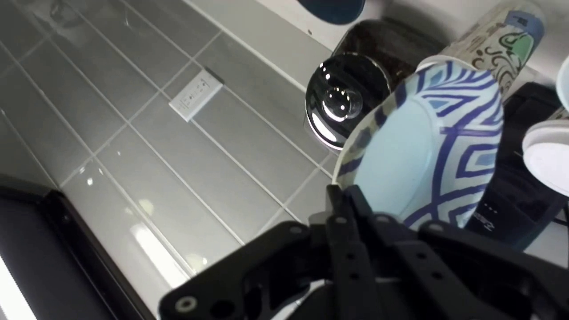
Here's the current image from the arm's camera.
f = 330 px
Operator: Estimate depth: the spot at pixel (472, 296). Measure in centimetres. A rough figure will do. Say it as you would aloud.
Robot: Eight centimetres.
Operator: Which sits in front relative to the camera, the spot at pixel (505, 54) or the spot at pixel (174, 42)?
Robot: The spot at pixel (505, 54).
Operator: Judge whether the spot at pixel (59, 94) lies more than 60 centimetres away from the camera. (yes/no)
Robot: Yes.
